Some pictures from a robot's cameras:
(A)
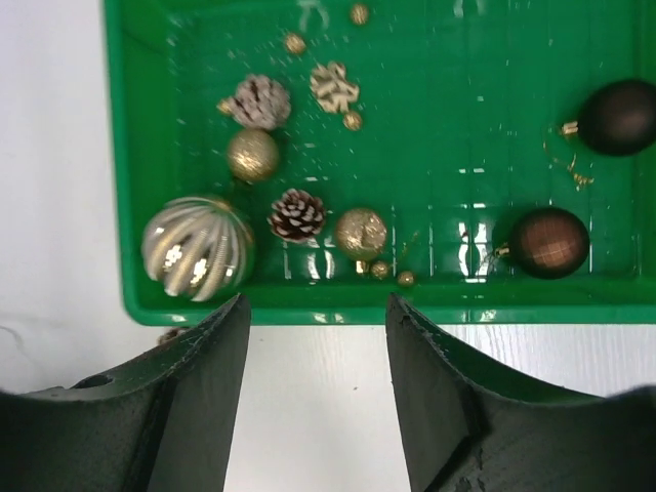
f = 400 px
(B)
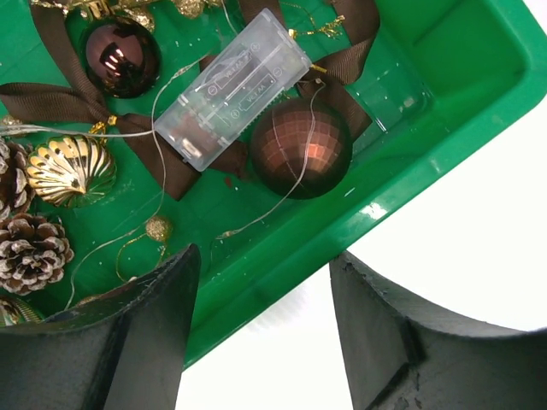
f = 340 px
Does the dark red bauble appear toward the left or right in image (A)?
right
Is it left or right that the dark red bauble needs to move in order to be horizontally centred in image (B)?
right
